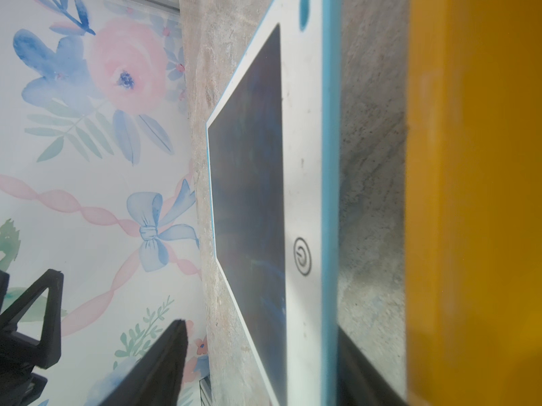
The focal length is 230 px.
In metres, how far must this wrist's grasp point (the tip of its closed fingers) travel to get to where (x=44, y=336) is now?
0.256

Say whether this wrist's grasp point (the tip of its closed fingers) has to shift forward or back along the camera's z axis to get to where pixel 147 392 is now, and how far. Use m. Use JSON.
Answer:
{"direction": "back", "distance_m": 0.040}

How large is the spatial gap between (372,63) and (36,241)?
1.572ft

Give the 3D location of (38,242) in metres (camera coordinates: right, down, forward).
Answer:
(-0.361, 0.057, 0.331)

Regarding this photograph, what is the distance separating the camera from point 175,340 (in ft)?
0.248

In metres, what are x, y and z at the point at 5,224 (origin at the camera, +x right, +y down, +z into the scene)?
(-0.385, 0.029, 0.305)

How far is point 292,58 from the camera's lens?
6.7 cm

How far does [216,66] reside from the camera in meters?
0.262

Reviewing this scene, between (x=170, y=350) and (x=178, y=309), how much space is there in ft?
1.489

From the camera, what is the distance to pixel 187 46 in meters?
0.339

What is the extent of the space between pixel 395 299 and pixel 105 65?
47.9cm

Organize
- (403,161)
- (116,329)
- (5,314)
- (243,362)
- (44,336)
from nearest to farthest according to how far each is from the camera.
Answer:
(403,161) → (5,314) → (44,336) → (243,362) → (116,329)

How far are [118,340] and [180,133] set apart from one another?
0.385 m

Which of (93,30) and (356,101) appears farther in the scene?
(93,30)

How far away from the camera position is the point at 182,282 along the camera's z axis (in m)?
0.459

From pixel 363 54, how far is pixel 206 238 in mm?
350

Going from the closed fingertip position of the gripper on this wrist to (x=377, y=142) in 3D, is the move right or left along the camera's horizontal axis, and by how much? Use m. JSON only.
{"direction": "right", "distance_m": 0.053}

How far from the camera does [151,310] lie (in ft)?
1.437

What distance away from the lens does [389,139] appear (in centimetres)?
10.3

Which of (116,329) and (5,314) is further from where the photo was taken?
(116,329)

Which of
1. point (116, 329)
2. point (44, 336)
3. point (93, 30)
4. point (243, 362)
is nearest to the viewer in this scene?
point (44, 336)

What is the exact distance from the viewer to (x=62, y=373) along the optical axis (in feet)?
1.200

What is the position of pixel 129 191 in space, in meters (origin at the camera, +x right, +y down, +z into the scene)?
(-0.248, -0.019, 0.384)

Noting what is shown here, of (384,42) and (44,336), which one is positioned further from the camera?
(44,336)

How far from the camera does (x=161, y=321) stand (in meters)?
0.448

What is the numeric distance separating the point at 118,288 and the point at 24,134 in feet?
0.875

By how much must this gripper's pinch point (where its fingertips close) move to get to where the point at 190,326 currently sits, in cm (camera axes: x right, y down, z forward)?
(-16.6, 19.3, 37.7)
